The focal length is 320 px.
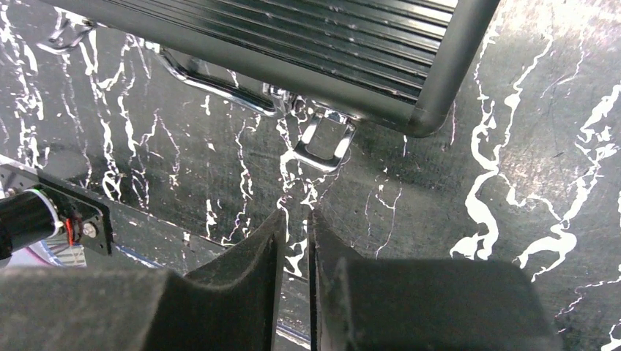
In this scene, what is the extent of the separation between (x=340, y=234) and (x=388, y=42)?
0.155 metres

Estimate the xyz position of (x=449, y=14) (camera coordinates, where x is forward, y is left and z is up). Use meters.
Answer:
(0.120, -0.053, 0.063)

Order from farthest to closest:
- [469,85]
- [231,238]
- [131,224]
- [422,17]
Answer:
[131,224] > [231,238] > [469,85] > [422,17]

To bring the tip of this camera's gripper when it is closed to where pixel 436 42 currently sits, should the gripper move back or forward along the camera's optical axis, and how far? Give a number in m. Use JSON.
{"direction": "back", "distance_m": 0.024}

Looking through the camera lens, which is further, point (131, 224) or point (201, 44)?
point (131, 224)

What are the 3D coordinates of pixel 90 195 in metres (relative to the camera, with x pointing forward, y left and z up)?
(0.370, 0.260, -0.020)

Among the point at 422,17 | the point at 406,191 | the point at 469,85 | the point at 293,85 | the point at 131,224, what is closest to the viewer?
the point at 422,17

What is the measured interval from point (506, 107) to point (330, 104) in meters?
0.103

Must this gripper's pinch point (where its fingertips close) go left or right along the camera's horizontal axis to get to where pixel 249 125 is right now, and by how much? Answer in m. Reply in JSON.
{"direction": "left", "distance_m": 0.040}

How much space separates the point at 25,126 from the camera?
370mm

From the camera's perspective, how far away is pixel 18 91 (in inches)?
13.85

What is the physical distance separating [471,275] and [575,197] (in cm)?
19.7

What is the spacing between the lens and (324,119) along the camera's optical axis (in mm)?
222

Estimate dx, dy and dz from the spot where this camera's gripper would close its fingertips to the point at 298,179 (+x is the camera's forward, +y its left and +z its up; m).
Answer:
(0.098, 0.002, 0.017)

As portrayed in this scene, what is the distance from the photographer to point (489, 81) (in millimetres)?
177

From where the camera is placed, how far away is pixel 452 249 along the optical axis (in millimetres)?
217

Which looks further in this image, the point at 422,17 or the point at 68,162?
the point at 68,162

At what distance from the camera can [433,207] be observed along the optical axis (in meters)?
0.213

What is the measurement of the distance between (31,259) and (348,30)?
0.581 m

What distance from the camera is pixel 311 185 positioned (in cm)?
24.4

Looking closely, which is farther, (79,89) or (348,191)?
(79,89)

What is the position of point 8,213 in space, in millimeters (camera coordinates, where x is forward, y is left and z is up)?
(346, 333, -39)

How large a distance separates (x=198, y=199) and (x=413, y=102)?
0.226m

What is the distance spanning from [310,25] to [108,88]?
9.67 inches

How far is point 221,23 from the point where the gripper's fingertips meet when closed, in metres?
0.103

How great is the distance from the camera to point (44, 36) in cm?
30.6

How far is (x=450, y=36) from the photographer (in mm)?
122
